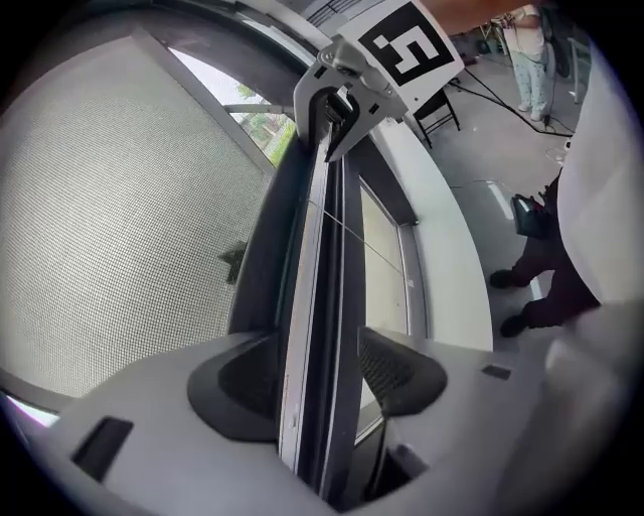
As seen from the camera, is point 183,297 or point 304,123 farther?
point 183,297

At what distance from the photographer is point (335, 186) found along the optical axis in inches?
9.43

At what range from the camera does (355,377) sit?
159 mm

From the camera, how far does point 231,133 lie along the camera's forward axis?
383 mm

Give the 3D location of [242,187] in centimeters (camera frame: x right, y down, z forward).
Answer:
(-25.6, -22.5, 44.1)

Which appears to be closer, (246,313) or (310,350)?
(246,313)

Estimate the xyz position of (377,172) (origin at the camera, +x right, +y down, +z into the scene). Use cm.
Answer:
(23.6, -34.4, 55.6)

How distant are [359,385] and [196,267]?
1.319 ft

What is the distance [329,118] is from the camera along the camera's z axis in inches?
14.06

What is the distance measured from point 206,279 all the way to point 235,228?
16.9 cm

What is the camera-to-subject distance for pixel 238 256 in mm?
385

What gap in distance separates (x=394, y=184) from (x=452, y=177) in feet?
3.429

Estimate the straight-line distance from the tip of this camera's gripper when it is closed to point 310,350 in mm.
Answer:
53

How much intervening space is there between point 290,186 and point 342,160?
20.4 cm

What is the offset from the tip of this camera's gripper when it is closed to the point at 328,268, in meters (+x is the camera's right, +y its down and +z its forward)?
(0.002, -0.039, 0.071)

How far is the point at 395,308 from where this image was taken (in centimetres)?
72.4

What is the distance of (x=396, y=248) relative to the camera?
793 millimetres

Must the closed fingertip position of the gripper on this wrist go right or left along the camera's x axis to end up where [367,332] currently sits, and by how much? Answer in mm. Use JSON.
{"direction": "right", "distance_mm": 21}

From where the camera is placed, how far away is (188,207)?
0.291m

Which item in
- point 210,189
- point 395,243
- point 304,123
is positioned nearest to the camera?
point 304,123

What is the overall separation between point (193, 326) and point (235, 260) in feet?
0.643

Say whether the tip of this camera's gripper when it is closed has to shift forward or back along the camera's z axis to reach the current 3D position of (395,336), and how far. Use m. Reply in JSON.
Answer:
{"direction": "back", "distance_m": 0.038}

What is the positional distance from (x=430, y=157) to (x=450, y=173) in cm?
46.8

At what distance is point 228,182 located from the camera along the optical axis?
0.396 metres

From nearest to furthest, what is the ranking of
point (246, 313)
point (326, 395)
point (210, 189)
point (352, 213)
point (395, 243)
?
point (246, 313) < point (326, 395) < point (352, 213) < point (210, 189) < point (395, 243)

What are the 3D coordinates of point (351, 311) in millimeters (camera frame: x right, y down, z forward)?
(37, 66, 174)
